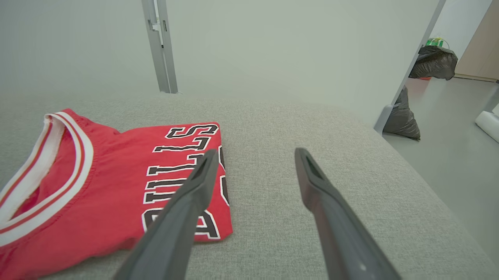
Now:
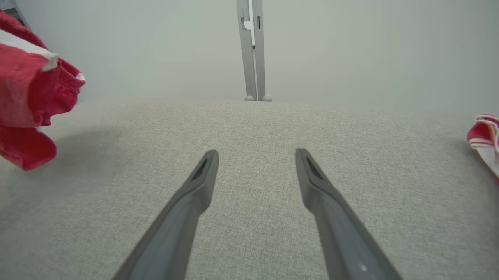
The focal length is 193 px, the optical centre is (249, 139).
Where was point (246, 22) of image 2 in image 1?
[154, 25]
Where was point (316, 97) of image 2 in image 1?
[222, 93]
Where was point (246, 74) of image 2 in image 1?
[158, 72]
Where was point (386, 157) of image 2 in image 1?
[231, 123]
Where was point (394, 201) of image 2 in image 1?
[223, 144]
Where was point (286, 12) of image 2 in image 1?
[189, 19]
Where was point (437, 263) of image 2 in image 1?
[233, 170]
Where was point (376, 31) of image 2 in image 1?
[260, 42]
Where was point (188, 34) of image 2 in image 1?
[95, 29]
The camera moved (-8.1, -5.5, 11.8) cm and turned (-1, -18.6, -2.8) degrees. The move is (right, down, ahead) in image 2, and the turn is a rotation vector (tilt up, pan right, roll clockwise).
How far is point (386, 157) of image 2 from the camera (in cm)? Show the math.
Same point in image 1: (231, 123)
Lens distortion: small
Without the rotation = (231, 123) rotated by (1, 18.6, 2.8) degrees = (295, 120)
Disparity in x = 295 - 386 = -91 px
Pixels from centre = 295 - 249 = 46 px
Depth = (focal length * move right - pixels from centre * move ahead) / disparity = (193 * (-8.1) - 46 * 11.8) / (-91) = (-1563.3 - 542.8) / (-91) = -2106.1 / (-91) = 23.1 cm
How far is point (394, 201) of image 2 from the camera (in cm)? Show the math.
Same point in image 1: (223, 144)
Lens distortion: small
Without the rotation = (223, 144) rotated by (1, 18.6, 2.8) degrees = (286, 141)
Disparity in x = 286 - 394 = -108 px
Pixels from centre = 286 - 249 = 37 px
Depth = (focal length * move right - pixels from centre * move ahead) / disparity = (193 * (-8.1) - 37 * 11.8) / (-108) = (-1563.3 - 436.6) / (-108) = -1999.9 / (-108) = 18.5 cm
